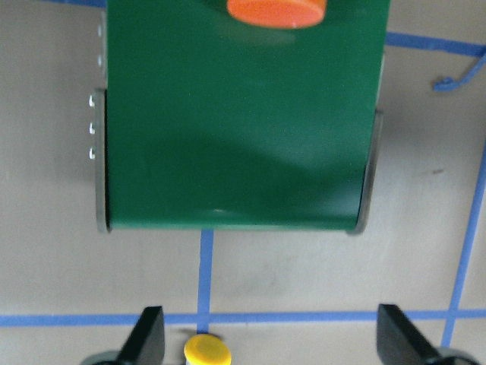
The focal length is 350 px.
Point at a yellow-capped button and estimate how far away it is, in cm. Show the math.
Pixel: (203, 349)
Endpoints: (184, 349), (228, 349)
Size in pixels = 228 - 184 = 44 px
Physical size ≈ 3.7 cm
Distance from the camera = focal length · physical size / size in pixels = 350 · 3.7 / 44 = 29.4 cm
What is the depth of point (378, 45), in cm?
19.8
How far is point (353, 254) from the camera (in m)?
0.309
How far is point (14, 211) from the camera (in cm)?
25.8
